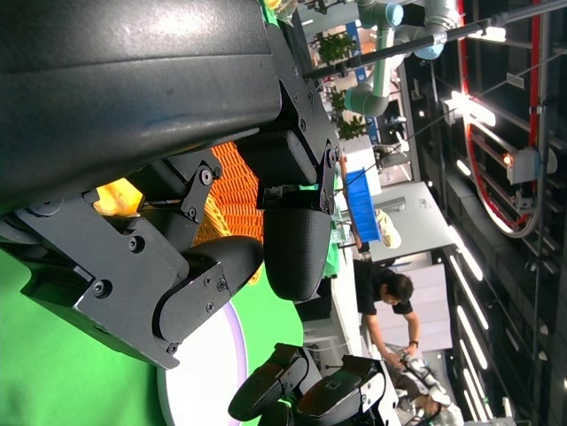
Please determine how far apart point (x=473, y=298) and point (x=524, y=359) are.
A. 2.0 m
B. 3.8 m
C. 1.1 m
=> C
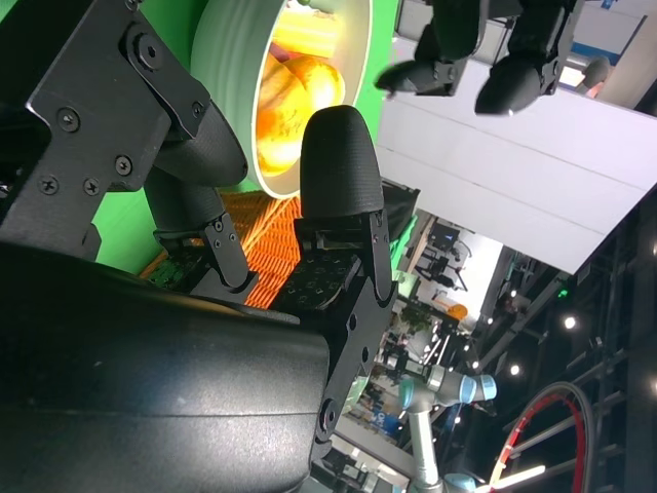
Please determine how far apart point (x=201, y=115) and point (x=419, y=402) are.
A. 2.9 m
B. 1.4 m
C. 5.9 m
=> B
